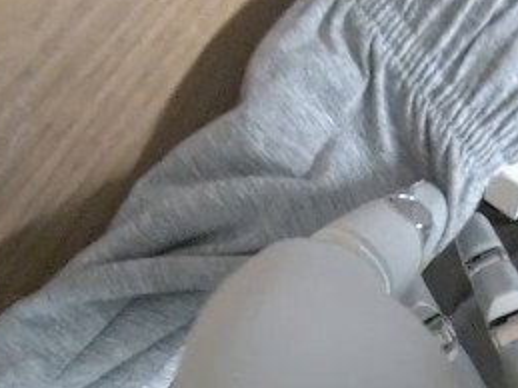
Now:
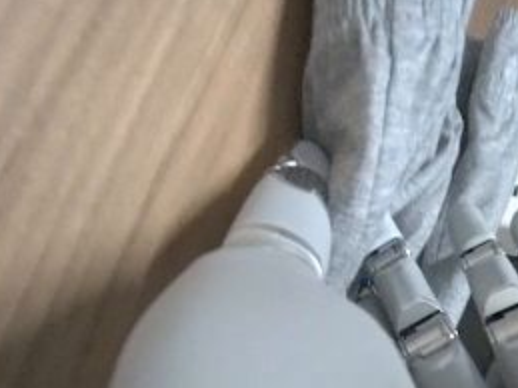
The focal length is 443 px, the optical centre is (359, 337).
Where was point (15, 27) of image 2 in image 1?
out of view
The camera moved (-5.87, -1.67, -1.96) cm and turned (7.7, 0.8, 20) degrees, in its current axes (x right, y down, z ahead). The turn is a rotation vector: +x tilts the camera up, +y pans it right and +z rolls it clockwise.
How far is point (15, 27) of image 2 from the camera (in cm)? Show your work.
In image 1: out of view, so can't triangulate
Estimated depth ≈ 6.8 cm
